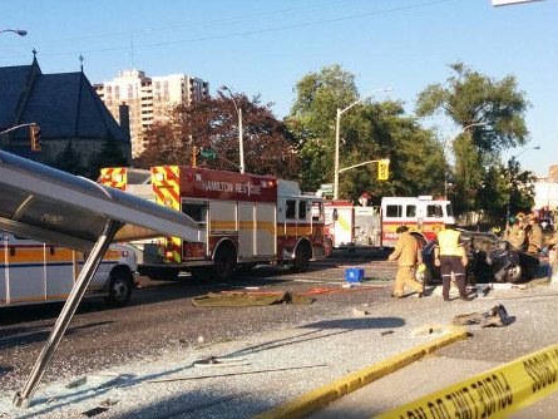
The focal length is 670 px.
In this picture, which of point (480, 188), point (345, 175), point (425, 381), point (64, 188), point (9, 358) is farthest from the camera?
point (480, 188)

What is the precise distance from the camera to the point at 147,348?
8947mm

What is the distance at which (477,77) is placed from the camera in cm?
6579

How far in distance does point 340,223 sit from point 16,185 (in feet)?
93.2

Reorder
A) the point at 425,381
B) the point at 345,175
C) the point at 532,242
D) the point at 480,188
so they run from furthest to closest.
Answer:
1. the point at 480,188
2. the point at 345,175
3. the point at 532,242
4. the point at 425,381

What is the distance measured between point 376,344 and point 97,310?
6.43 m

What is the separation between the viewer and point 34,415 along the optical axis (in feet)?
18.3

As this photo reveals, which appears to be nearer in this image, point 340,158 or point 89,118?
point 340,158

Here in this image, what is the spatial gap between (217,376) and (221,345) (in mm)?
1904

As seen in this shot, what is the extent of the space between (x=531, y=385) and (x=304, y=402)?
2.43 metres

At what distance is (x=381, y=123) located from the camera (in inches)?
2060

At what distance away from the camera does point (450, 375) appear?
7.11m

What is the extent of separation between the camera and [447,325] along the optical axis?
987cm

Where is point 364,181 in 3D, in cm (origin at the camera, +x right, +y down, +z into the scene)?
(632, -209, 5011)

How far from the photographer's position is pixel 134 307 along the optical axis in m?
13.4

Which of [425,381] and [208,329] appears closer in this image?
[425,381]

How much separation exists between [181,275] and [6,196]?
1615 cm

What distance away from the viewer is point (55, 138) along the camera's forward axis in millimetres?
71628

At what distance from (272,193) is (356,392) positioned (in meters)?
14.5

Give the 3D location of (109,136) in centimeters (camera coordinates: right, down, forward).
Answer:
(-1641, -711, 6469)

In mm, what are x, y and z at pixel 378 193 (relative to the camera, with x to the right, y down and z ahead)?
(7504, -1189, 51273)

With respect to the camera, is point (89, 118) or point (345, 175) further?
point (89, 118)

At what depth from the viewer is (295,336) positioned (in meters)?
9.44
